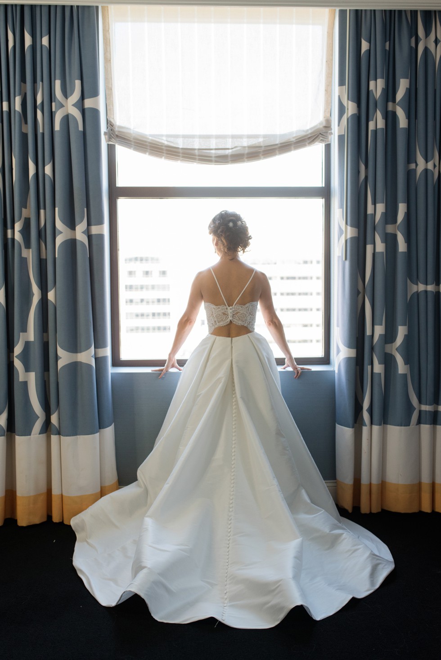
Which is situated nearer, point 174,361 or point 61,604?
point 61,604

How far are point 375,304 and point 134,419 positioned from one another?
1.55 metres

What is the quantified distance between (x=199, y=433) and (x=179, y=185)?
4.99 feet

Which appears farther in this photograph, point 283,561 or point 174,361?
point 174,361

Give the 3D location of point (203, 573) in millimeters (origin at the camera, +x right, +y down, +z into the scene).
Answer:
(-69, 970, 1756)

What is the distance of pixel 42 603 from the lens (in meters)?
1.78

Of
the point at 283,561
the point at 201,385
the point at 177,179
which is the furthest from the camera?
the point at 177,179

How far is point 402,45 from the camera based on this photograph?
2412mm

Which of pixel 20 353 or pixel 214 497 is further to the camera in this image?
pixel 20 353

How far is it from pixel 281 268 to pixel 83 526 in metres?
1.83

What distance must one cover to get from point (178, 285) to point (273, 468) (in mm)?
1249

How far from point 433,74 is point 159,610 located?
2.93m

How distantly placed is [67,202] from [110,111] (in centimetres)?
61

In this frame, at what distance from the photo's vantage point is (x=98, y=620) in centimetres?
166

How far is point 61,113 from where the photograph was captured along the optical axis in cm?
235

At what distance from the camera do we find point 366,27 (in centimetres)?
241

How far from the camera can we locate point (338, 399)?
102 inches

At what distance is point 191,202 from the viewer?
107 inches

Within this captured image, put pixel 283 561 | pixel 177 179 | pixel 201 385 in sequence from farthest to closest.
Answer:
pixel 177 179, pixel 201 385, pixel 283 561

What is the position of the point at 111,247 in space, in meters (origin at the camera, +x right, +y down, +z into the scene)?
(-0.67, -0.51, 2.72)

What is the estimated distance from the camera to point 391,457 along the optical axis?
8.32ft

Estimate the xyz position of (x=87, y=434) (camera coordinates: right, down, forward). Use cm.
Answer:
(-73, 57, 242)

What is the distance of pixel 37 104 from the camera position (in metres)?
2.37
